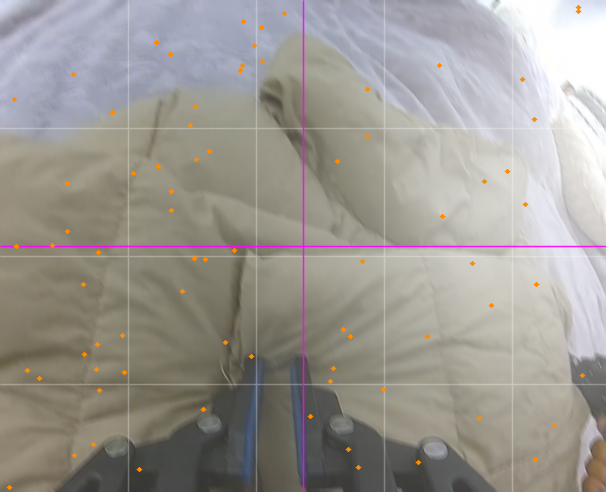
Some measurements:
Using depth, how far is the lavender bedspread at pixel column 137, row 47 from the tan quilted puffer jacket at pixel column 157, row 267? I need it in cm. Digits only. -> 22.9
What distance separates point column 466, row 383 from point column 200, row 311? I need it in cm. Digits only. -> 12.1
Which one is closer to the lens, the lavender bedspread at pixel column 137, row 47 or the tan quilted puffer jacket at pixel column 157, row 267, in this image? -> tan quilted puffer jacket
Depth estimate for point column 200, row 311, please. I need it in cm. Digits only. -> 9.7
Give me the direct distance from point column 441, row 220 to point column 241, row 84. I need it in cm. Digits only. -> 18.1
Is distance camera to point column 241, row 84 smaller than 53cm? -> yes
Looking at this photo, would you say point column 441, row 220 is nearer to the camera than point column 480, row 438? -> no
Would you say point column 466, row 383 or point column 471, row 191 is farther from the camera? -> point column 471, row 191
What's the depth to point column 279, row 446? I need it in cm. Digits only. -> 9.3
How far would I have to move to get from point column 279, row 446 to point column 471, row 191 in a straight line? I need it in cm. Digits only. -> 19.0
